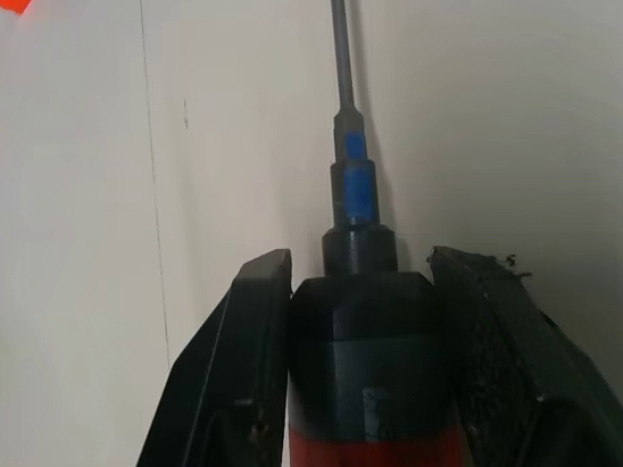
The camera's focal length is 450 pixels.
Compared with the electric screwdriver @ <368, 403>, is pixel <189, 309> closer to the camera? Return a boolean. false
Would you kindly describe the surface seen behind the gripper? It is a plain, pale, off-white surface with a thin dark line and a few small marks.
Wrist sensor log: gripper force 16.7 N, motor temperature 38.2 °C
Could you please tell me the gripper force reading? The gripper force reading is 16.7 N.
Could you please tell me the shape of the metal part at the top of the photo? Long, thin and straight
Estimate the distance from the camera to pixel <270, 224>. (in mm) Reply in plain English. The camera is separated from pixel <270, 224> by 130 millimetres.
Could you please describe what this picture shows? A dark tool-like object with a red section, blue bands and a long thin shaft sits between two black gripper fingers against a pale surface.
